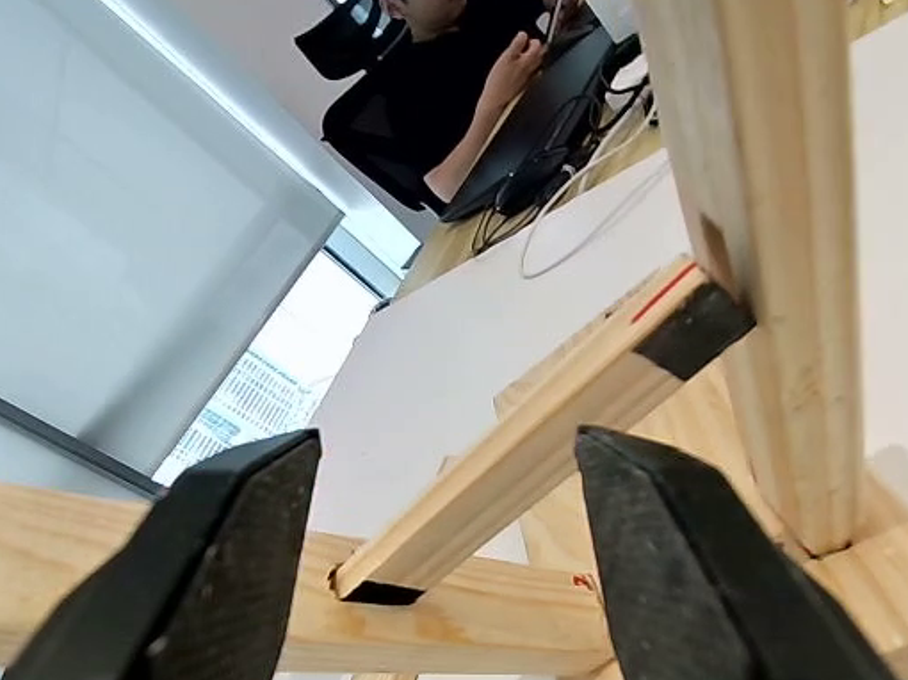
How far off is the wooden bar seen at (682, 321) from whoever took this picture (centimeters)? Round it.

Approx. 11 centimeters

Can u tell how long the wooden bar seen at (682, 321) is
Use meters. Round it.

Approx. 0.12 meters

